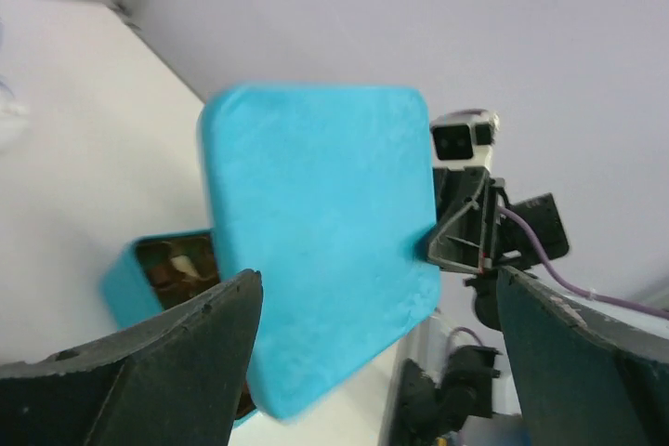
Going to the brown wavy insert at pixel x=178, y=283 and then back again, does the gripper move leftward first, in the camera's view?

Yes.

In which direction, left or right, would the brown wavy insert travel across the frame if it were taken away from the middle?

Left.

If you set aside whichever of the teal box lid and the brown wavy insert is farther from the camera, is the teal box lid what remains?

Yes.

